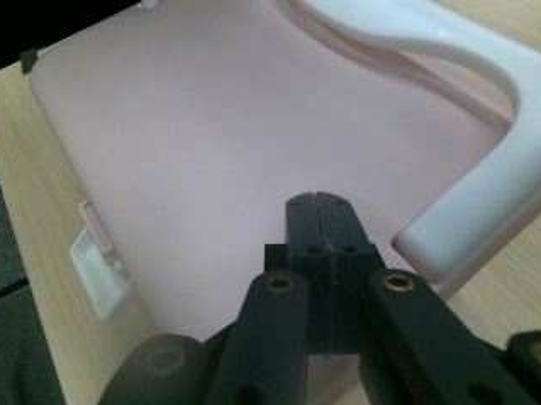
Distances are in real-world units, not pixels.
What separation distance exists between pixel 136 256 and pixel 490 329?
218 millimetres

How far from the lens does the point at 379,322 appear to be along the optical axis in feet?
0.214

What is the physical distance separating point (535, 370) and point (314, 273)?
4.2 cm

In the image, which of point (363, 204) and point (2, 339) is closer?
point (363, 204)

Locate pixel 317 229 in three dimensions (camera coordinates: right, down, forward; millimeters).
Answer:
(12, 7, 92)

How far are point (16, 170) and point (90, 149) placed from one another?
0.234 m

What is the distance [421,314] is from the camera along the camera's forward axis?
0.061m

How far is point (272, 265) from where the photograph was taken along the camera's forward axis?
3.46 inches

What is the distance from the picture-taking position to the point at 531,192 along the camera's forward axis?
0.347 feet

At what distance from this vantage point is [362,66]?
197 millimetres

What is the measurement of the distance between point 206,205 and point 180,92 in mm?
75

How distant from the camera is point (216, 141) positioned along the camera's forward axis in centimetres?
18.4

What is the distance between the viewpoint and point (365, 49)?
0.203 metres

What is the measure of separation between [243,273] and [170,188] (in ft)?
0.194

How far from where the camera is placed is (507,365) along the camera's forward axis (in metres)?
0.055

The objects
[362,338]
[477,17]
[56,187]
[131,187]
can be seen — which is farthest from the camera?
[477,17]

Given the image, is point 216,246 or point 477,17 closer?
point 216,246

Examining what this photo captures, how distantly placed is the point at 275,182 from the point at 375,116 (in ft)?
0.195

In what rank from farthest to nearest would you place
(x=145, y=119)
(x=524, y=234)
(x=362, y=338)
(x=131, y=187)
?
(x=524, y=234) > (x=145, y=119) > (x=131, y=187) > (x=362, y=338)

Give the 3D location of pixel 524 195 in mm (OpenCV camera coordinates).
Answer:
(74, -2, 104)

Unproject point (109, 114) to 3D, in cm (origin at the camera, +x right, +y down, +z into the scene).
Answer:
(-8.7, -4.8, 20.2)

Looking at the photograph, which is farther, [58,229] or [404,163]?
[58,229]

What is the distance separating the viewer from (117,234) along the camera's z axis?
6.56 inches
